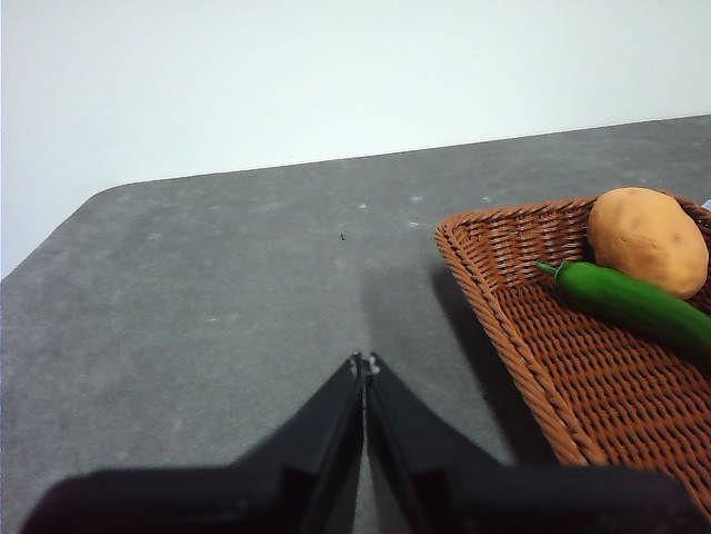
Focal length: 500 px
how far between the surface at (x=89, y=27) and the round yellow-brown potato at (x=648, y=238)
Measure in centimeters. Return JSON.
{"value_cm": 69.5}
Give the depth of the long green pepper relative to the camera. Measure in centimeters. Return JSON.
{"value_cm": 31.8}
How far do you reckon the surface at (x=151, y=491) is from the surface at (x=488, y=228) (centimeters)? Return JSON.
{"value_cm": 36.0}
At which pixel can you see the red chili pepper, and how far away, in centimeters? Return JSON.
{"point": null, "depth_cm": null}
